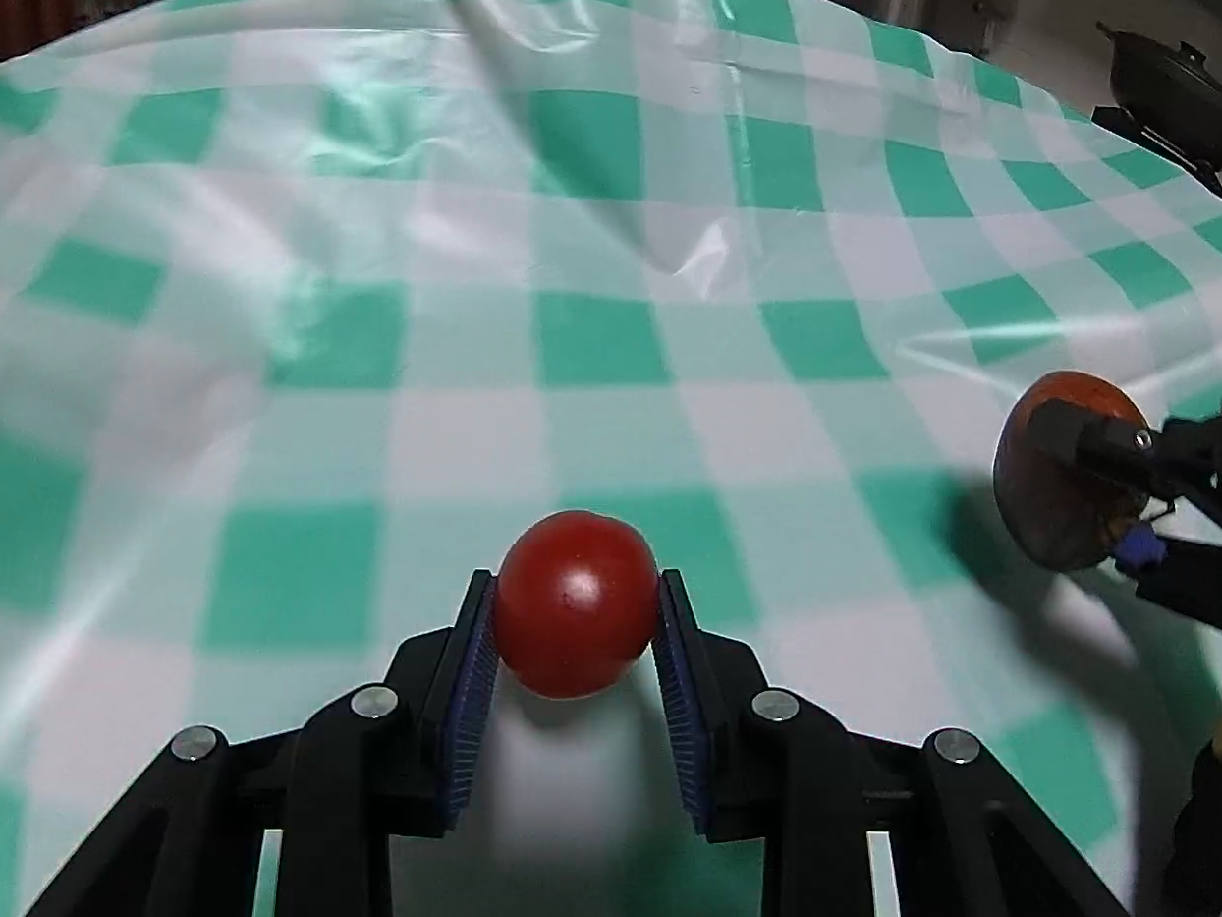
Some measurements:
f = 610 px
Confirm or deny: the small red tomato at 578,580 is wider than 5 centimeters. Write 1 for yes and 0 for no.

0

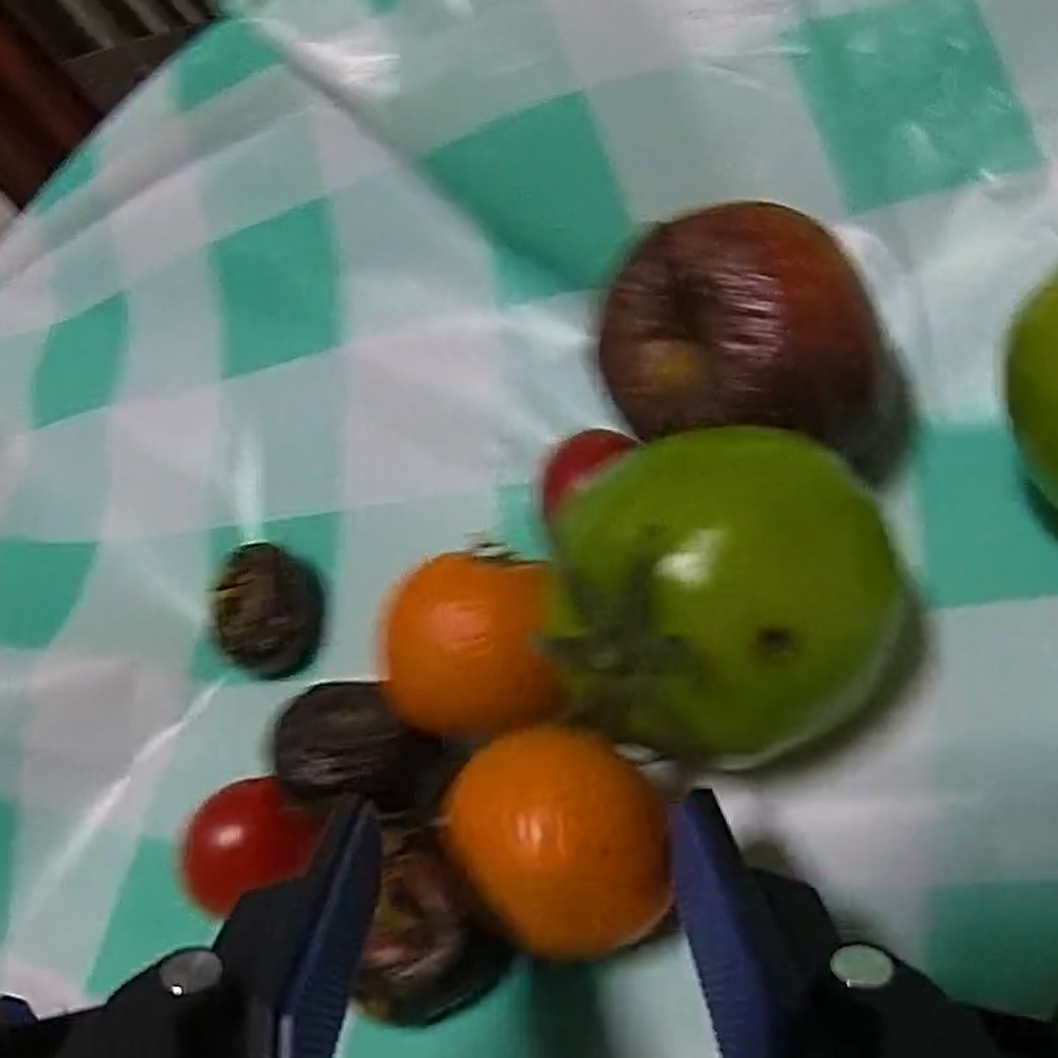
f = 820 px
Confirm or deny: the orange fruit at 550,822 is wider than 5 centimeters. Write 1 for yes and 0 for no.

0

